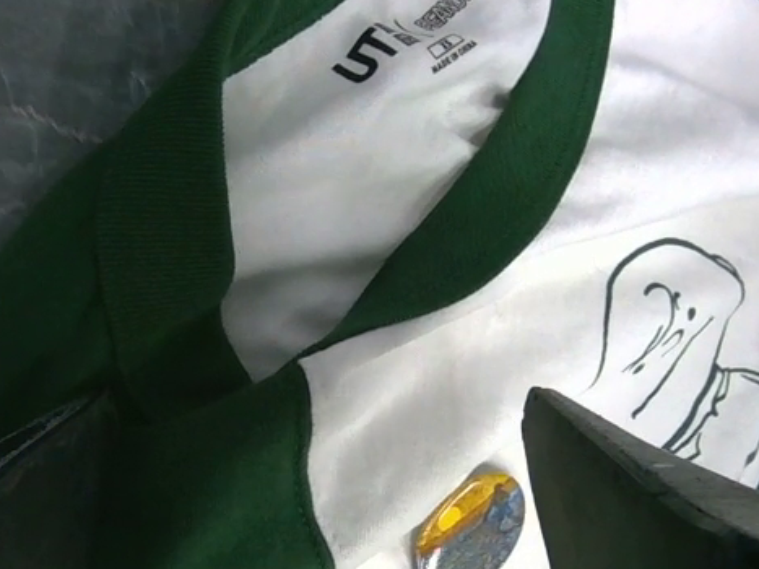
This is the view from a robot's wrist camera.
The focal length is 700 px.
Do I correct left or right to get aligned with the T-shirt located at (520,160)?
Right.
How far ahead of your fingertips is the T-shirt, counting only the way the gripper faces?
67 millimeters.
